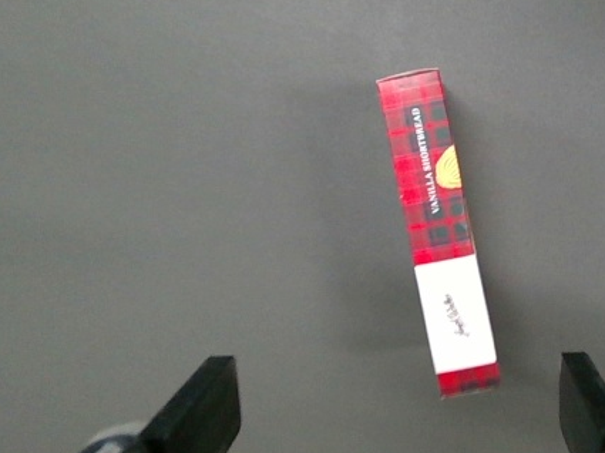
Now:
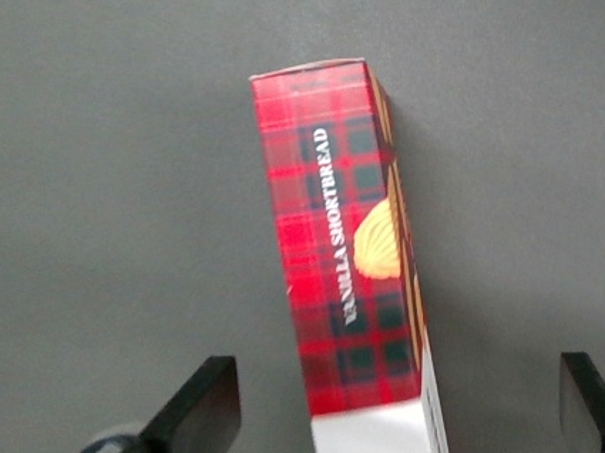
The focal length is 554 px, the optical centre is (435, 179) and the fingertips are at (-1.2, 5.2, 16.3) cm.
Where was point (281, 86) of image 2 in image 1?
[393, 85]
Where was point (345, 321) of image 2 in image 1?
[432, 211]
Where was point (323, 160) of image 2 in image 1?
[418, 125]
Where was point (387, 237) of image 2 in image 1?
[454, 165]
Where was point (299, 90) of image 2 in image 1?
[403, 87]
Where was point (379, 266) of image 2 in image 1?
[449, 182]
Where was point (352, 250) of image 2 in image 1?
[435, 173]
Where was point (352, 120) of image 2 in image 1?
[433, 102]
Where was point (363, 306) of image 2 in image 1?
[443, 204]
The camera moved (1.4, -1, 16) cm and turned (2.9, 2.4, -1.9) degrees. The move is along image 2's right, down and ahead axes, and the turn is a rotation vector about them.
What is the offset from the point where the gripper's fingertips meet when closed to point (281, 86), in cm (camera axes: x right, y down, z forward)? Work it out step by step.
Match in image 1: (393, 85)
Lens distortion: small
With the camera's turn undone = (393, 85) rotated by (-2.9, -2.4, 1.9) degrees = (373, 112)
Parallax in x = 373 - 281 = 92 px
Pixels from centre = 373 - 435 = -62 px
Depth = (focal length * move right - pixels from centre * move ahead) / parallax = (554 * 1.4 - (-62) * 16) / 92 = (775.6 - (-992)) / 92 = 1767.6 / 92 = 19.2 cm
Right of the camera = (x - centre x) * depth / focal length = (281 - 435) * 19.2 / 554 = -5.3 cm
Down from the camera = (y - centre y) * depth / focal length = (86 - 179) * 19.2 / 554 = -3.2 cm
From the fingertips = (right, down, depth) - fingertips = (-5.3, -3.2, 19.2) - (-1.2, 5.2, 16.3) = (-4.1, -8.4, 2.9) cm
If I closed now, would that point be between the fingertips? no
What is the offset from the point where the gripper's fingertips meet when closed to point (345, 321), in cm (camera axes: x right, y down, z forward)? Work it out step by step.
Match in image 1: (432, 211)
Lens distortion: small
With the camera's turn undone = (432, 211) rotated by (-2.9, -2.4, 1.9) degrees = (407, 239)
Parallax in y = 239 - 321 = -82 px
Pixels from centre = 239 - 179 = 60 px
Depth = (focal length * move down - pixels from centre * move ahead) / parallax = (554 * (-1) - 60 * 16) / (-82) = (-554 - 960) / (-82) = -1514 / (-82) = 18.5 cm
Right of the camera = (x - centre x) * depth / focal length = (345 - 435) * 18.5 / 554 = -3.0 cm
Down from the camera = (y - centre y) * depth / focal length = (321 - 179) * 18.5 / 554 = 4.7 cm
From the fingertips = (right, down, depth) - fingertips = (-3.0, 4.7, 18.5) - (-1.2, 5.2, 16.3) = (-1.8, -0.5, 2.2) cm
If I closed now, would that point be between the fingertips? no
